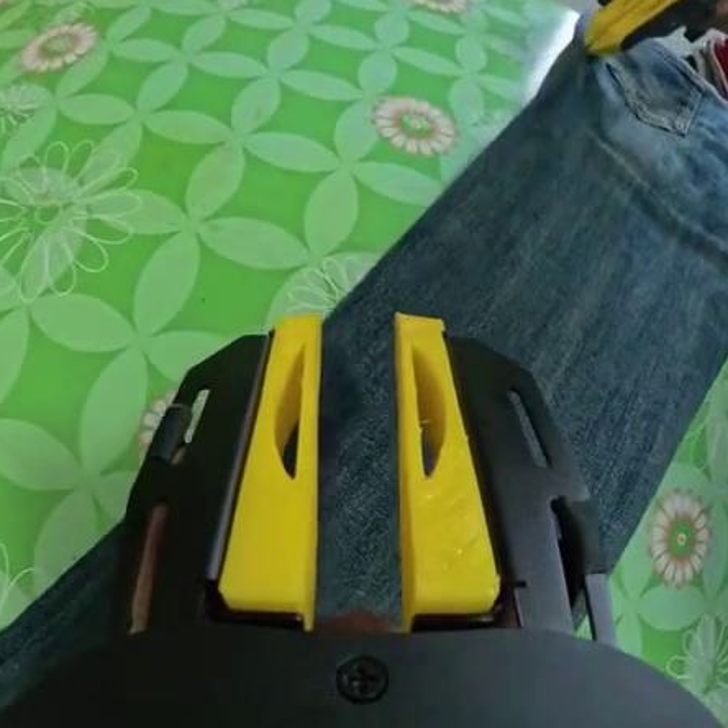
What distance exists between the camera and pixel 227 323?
25.4 centimetres

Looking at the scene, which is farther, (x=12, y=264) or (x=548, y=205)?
(x=548, y=205)

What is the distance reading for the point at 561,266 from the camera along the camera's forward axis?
30.9 centimetres

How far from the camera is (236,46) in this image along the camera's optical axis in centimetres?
33.4

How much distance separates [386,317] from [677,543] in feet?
0.83

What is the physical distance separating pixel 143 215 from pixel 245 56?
0.604 ft

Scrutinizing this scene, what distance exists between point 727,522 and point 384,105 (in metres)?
0.42

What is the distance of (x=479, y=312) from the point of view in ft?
0.93

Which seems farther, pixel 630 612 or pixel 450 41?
pixel 450 41

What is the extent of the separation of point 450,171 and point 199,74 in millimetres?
220

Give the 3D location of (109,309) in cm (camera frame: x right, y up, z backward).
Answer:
(-14.9, 3.0, -24.3)

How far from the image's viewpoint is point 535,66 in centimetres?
40.4

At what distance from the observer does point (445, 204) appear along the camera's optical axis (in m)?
0.31

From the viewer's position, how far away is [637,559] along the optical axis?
252 millimetres

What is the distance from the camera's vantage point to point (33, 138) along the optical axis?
10.60 inches

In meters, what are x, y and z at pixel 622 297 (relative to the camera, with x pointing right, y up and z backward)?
(0.193, 0.046, -0.312)

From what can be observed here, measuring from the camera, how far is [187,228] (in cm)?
26.8

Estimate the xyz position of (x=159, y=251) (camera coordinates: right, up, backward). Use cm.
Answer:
(-12.5, 6.7, -26.0)

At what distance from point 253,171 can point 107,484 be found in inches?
8.58

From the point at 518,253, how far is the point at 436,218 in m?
0.06

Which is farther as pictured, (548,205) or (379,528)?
(548,205)
